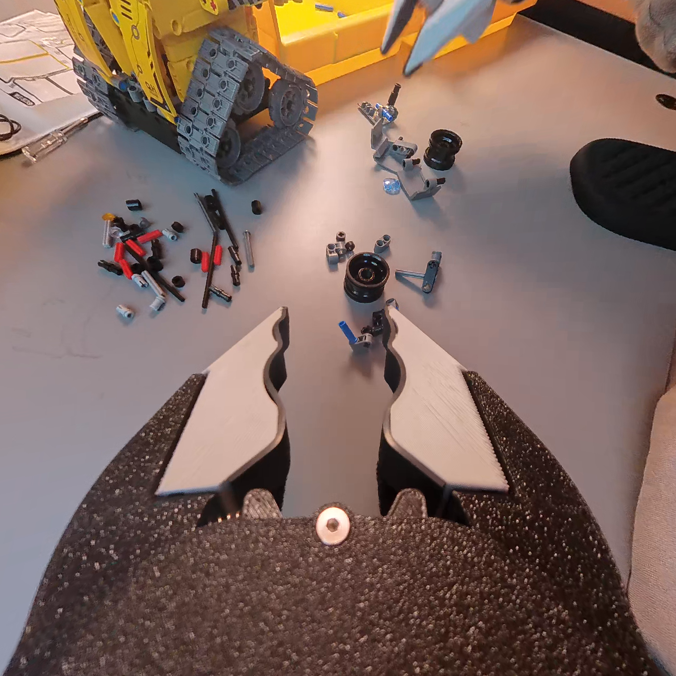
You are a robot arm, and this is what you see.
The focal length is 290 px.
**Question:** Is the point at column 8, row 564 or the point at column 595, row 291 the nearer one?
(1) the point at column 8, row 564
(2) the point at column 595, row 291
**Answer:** (1) the point at column 8, row 564

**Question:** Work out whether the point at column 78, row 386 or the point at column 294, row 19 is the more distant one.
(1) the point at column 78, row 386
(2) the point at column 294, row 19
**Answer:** (2) the point at column 294, row 19

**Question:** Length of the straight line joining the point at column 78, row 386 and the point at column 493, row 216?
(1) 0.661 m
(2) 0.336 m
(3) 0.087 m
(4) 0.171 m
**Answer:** (2) 0.336 m

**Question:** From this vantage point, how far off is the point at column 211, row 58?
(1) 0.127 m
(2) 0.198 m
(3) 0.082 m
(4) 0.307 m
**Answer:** (2) 0.198 m

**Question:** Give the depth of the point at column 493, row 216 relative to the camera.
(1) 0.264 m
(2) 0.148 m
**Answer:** (1) 0.264 m

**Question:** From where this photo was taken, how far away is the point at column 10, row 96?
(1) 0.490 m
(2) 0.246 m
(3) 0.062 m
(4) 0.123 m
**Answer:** (2) 0.246 m

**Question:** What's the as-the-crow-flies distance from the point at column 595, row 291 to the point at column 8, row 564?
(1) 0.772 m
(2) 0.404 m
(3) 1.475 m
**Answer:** (2) 0.404 m

